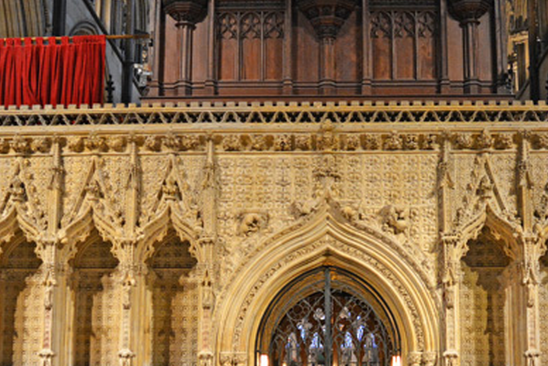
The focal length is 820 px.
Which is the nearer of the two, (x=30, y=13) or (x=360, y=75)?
(x=360, y=75)

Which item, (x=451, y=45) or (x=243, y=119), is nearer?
(x=243, y=119)

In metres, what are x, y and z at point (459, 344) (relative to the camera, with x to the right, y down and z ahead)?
(2.52, 2.18, 10.88)

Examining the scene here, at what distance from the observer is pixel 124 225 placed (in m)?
11.4

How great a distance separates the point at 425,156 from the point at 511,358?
120 inches

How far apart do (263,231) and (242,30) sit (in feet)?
17.6

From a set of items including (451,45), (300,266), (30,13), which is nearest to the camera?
(300,266)

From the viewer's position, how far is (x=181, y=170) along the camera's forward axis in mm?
11509

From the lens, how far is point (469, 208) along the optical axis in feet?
36.1

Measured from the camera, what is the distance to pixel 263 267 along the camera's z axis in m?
11.1

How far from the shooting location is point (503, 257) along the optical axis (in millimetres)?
11534

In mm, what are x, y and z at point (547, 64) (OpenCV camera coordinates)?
(8363, -3623, 25007)

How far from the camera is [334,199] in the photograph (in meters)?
11.2

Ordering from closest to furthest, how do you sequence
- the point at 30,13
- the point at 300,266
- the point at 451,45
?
the point at 300,266, the point at 451,45, the point at 30,13

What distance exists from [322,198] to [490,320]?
2982 millimetres

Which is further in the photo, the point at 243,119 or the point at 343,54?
the point at 343,54

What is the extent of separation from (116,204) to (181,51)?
461 cm

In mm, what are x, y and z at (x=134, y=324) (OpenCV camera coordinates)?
(-1890, 1927, 11180)

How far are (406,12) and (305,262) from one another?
609 cm

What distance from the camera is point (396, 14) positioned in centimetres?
1517

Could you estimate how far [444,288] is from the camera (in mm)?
10782

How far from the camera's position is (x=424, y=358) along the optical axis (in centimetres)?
1078

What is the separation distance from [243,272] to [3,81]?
4721 mm
